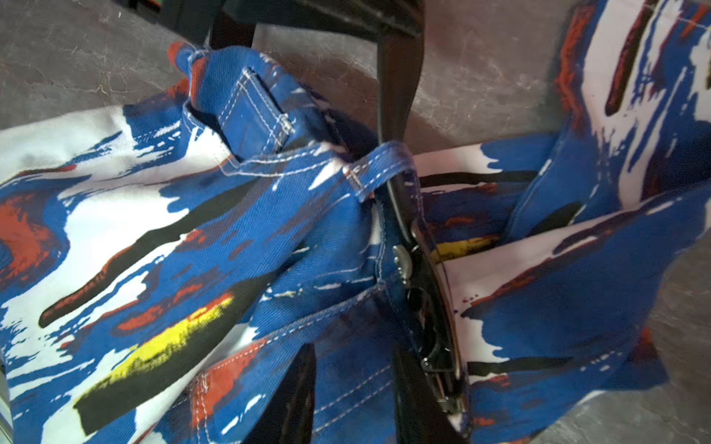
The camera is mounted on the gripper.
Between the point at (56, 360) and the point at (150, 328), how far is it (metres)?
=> 0.068m or so.
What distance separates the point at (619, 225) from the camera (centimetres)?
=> I'd estimate 15.8cm.
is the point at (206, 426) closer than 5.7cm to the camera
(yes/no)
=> No
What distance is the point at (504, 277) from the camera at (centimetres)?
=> Depth: 17.5cm.
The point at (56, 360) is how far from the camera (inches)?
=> Maybe 5.4in.
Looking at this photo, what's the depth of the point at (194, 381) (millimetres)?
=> About 127mm from the camera.
